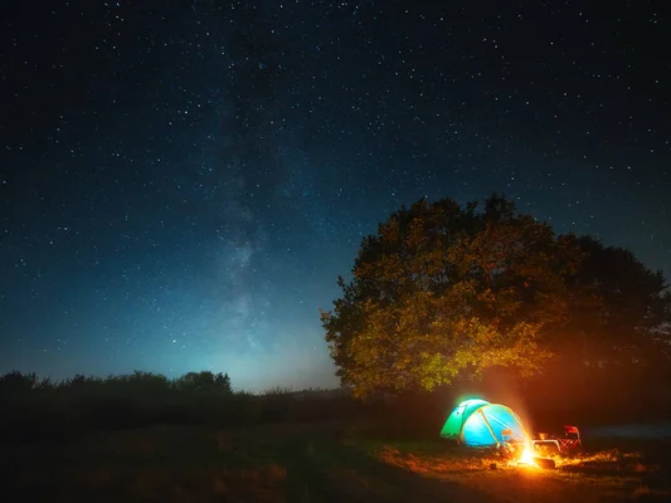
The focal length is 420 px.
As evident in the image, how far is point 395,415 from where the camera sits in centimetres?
3319

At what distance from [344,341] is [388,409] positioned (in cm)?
1313

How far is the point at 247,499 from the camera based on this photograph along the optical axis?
974 cm

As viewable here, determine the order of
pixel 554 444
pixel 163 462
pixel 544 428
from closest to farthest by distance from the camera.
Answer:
1. pixel 163 462
2. pixel 554 444
3. pixel 544 428

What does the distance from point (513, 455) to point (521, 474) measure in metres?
2.91

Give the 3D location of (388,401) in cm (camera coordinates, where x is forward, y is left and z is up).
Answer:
(3663, -465, -1313)

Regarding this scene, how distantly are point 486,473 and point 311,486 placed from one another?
5.60 m

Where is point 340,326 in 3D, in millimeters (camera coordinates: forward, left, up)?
(25481, -337, -4542)

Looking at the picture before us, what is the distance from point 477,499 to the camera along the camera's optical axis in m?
10.0

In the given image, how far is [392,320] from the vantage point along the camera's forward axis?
2383 cm

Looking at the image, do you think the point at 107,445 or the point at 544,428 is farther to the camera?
the point at 544,428

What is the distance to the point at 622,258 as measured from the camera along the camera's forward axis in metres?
37.5

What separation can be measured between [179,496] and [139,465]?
4.45 m

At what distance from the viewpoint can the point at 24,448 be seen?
17.0 metres

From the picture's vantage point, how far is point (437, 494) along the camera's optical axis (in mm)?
10633

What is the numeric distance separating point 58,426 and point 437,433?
822 inches

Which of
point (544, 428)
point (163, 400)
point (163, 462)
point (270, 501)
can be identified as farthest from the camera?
point (163, 400)

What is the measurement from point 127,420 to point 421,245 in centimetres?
2220

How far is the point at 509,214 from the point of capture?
26313 millimetres

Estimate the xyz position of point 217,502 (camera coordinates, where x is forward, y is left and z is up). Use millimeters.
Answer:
(9436, 2613, -5580)

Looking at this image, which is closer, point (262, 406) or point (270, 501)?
point (270, 501)

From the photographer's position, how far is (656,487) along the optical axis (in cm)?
1058
